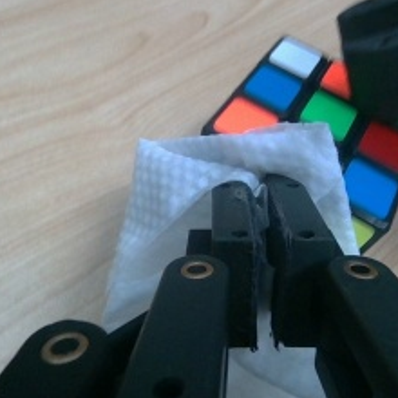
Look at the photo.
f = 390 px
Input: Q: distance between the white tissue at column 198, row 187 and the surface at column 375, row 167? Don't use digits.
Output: Two inches
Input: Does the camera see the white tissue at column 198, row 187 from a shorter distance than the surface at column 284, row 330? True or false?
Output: False
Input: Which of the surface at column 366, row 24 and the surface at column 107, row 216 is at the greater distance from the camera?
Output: The surface at column 107, row 216
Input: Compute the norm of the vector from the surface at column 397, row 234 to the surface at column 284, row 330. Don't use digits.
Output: Five inches
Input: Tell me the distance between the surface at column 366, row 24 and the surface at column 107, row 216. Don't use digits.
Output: Four inches
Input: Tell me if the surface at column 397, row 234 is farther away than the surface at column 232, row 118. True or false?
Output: True
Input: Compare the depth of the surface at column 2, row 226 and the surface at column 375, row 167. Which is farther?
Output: The surface at column 2, row 226
